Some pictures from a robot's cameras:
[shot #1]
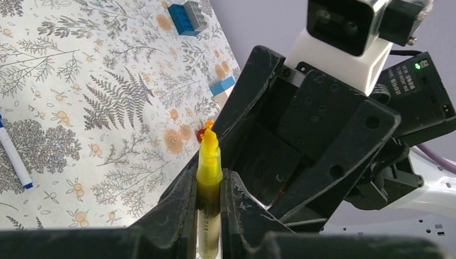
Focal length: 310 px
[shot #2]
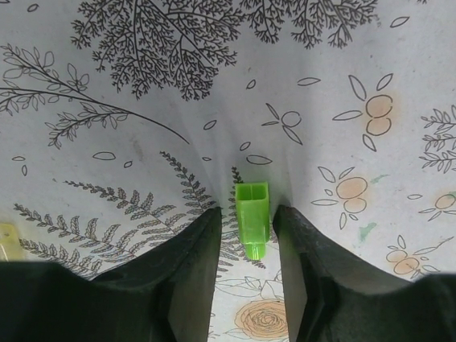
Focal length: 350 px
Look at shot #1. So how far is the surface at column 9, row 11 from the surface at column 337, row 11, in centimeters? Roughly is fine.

40 centimeters

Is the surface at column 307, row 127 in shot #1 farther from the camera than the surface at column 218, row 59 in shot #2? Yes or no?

yes

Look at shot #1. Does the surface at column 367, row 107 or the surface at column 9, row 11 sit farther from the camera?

the surface at column 9, row 11

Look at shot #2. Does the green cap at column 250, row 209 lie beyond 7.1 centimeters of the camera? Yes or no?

yes

